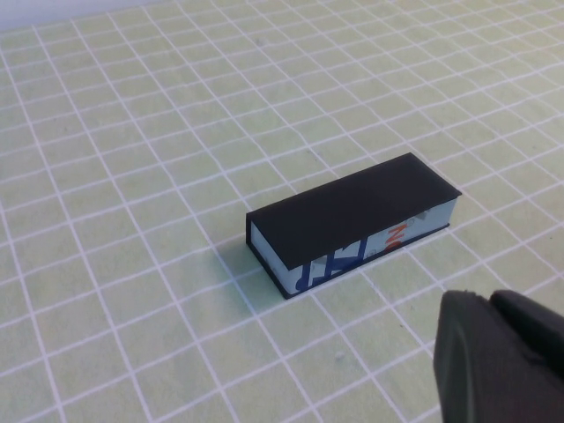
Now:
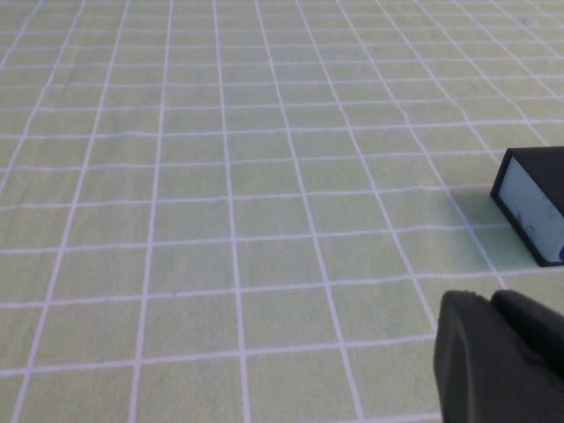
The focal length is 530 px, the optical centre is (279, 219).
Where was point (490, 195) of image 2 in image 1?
[246, 243]
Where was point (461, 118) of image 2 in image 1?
[216, 169]
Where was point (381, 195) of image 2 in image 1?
[163, 269]
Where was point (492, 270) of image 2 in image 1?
[253, 314]
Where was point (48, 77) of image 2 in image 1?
out of view
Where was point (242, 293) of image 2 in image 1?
[64, 407]
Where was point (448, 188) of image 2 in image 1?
[214, 245]
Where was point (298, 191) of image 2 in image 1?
[92, 287]
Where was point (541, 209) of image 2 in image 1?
[276, 258]
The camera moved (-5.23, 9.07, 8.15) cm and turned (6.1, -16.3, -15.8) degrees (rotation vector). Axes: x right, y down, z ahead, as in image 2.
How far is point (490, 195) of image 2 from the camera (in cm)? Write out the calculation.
Same point in image 1: (246, 243)
Lens distortion: small
Corrected for the turn = (246, 243) rotated by (-6.1, 16.3, 15.8) degrees = (384, 312)
Disparity in y = 312 − 195 = 117 px
Pixels from centre = 312 − 219 = 93 px
Depth = (focal length × move down − pixels from centre × move ahead) / disparity = (530 × 9.07 − 93 × 8.15) / 117 = (4807.1 − 757.95) / 117 = 4049.15 / 117 = 34.6 cm
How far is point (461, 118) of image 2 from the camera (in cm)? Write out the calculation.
Same point in image 1: (216, 169)
Lens distortion: small
Corrected for the turn = (216, 169) rotated by (-6.1, 16.3, 15.8) degrees = (374, 231)
Disparity in y = 231 − 118 = 113 px
Pixels from centre = 231 − 219 = 12 px
Depth = (focal length × move down − pixels from centre × move ahead) / disparity = (530 × 9.07 − 12 × 8.15) / 113 = (4807.1 − 97.8) / 113 = 4709.3 / 113 = 41.7 cm
